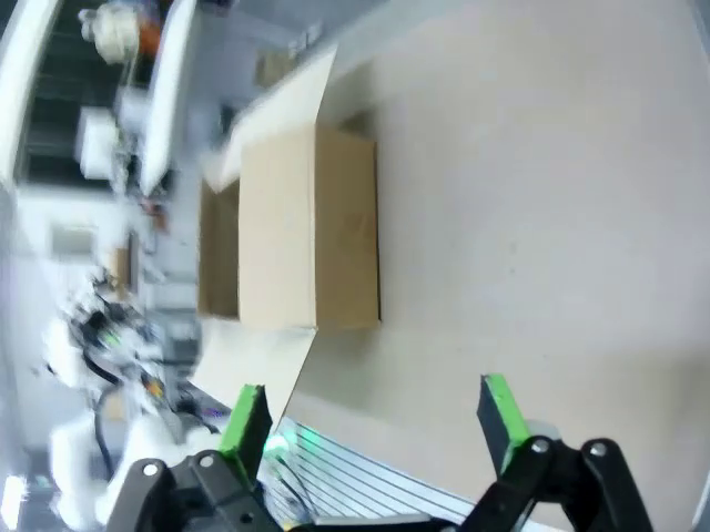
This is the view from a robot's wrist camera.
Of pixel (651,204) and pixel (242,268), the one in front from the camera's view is pixel (651,204).
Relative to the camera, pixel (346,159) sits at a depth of 0.49 m.
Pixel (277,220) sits 0.48 m from the camera.
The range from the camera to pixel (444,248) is 0.44 m.
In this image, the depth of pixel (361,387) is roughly 0.55 m.
